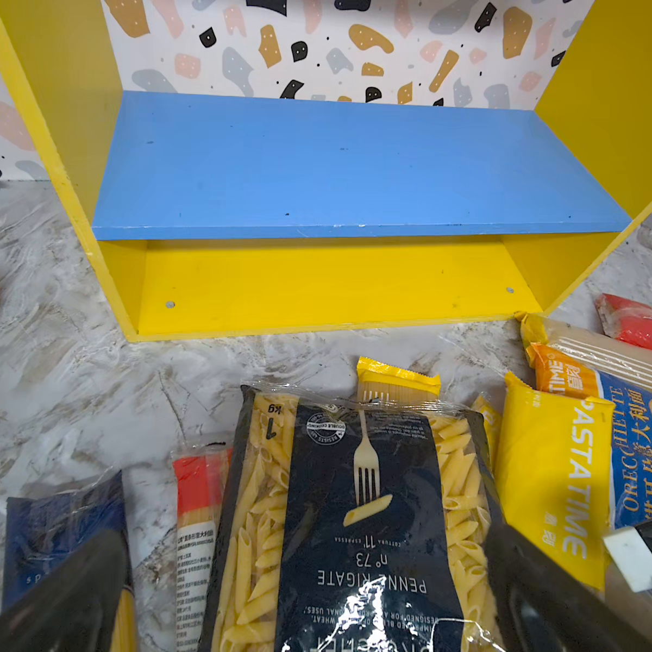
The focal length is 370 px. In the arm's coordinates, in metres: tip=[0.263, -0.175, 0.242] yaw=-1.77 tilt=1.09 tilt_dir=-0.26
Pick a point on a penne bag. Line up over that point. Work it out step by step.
Penne bag: at (351, 560)
Spot straight below the gripper: (270, 595)
Gap right in the image ≈ 0.050 m
Gap up in the image ≈ 0.017 m
Image right, in the arm's axes = (cos(yaw), sin(yaw)) = (cos(-1.77), sin(-1.77)) = (-0.198, -0.980)
Image up, in the arm's axes = (-sin(yaw), cos(yaw)) = (0.980, -0.198)
Move = gap right × image right + gap up × image up = 0.050 × (-0.198, -0.980) + 0.017 × (0.980, -0.198) = (0.007, -0.052) m
New position = tip + move = (0.263, -0.175) + (0.007, -0.052) = (0.270, -0.227) m
Distance to move = √(0.007² + (-0.052)²) = 0.052 m
Lined up before the move (within 0.02 m)? 0.052 ≥ 0.02, so no
